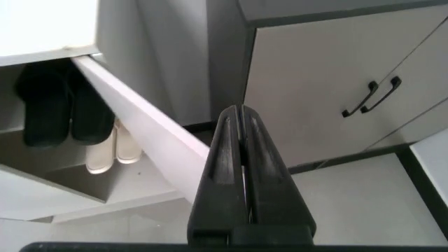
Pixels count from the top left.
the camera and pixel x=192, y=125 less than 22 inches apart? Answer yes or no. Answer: no
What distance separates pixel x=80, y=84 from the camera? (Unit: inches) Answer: 19.2 inches
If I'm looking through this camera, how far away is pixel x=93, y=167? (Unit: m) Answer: 0.650 metres
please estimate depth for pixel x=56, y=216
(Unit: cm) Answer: 96.4 centimetres
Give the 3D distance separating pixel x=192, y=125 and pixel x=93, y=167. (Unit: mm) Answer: 560 millimetres
